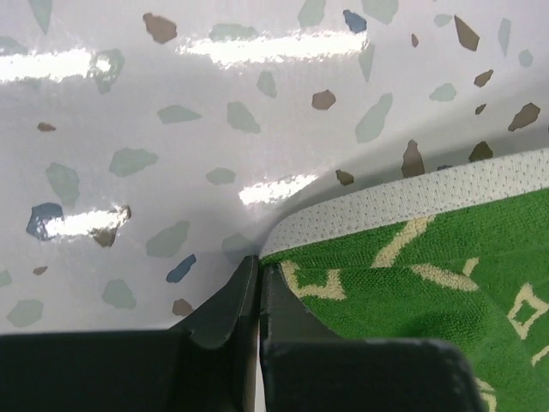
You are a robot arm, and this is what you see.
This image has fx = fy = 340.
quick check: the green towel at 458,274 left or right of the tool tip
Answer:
right
